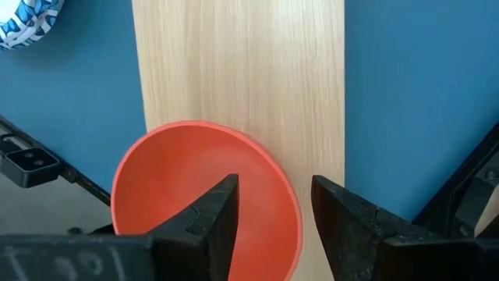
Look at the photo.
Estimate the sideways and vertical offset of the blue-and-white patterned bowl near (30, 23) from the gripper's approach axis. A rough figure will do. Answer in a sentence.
The alignment correction needed for the blue-and-white patterned bowl near (30, 23) in the end effector's frame is 0.25 meters to the left and 0.08 meters up.
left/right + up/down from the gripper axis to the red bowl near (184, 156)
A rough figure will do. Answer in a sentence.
In the gripper's own frame, pointing the fingers straight at the red bowl near (184, 156) calls for a shift of 0.07 meters to the left and 0.03 meters down.
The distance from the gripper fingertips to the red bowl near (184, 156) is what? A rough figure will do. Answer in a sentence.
The gap between the jaw tips and the red bowl near (184, 156) is about 0.13 meters.
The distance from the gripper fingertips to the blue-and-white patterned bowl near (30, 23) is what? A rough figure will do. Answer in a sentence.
The gap between the jaw tips and the blue-and-white patterned bowl near (30, 23) is about 0.33 meters.
